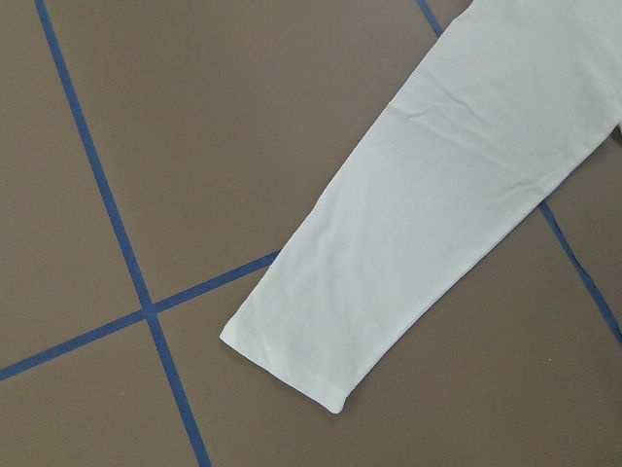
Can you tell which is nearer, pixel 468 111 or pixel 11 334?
pixel 11 334

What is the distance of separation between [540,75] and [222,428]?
491 millimetres

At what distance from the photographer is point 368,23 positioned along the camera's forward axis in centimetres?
51.0

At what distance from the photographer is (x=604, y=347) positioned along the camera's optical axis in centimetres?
42.6

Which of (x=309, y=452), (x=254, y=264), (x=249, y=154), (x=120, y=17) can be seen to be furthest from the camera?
(x=120, y=17)

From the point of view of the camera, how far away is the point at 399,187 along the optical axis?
46.1 centimetres

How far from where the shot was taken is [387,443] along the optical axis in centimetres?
40.0

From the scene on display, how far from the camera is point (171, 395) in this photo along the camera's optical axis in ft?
1.330

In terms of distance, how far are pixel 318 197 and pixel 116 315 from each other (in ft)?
0.733

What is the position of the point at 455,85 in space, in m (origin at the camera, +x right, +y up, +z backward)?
(0.157, 0.164, -0.492)

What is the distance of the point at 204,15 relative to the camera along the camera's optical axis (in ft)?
1.663

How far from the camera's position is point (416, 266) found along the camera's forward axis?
44.0 centimetres

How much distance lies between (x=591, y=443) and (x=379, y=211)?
0.284m

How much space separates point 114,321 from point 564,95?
520mm

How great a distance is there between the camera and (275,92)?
485mm

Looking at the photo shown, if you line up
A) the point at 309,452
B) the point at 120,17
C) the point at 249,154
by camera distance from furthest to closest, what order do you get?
1. the point at 120,17
2. the point at 249,154
3. the point at 309,452

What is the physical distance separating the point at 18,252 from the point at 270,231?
0.795 ft

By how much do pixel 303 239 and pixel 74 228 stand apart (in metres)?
0.224

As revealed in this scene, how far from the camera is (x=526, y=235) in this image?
45.2 centimetres

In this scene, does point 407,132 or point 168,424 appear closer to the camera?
point 168,424

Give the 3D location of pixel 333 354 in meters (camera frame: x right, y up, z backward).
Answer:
(0.020, -0.109, -0.416)

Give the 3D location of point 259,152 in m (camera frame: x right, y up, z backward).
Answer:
(-0.054, 0.087, -0.467)

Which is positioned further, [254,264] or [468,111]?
[468,111]
